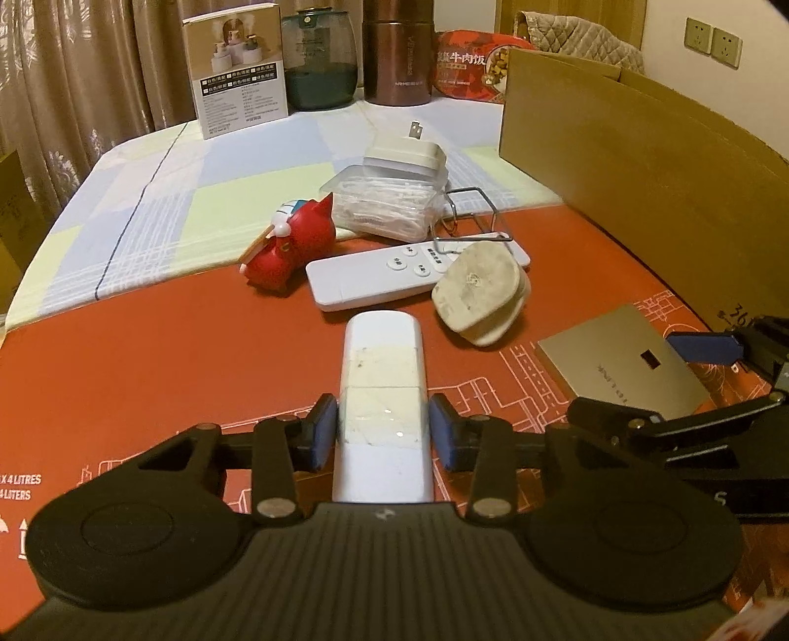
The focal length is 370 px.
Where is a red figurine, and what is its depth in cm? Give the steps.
Location: (300, 234)
Edges: (248, 278), (332, 207)
Size in the image = √((332 − 248)² + (278 − 207)²) = 110 px
Physical size ≈ 7.0 cm
Depth = focal length × physical size / size in the image = 370 × 7.0 / 110 = 23.5 cm
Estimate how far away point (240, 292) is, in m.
0.227
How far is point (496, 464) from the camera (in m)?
0.077
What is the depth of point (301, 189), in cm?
31.5
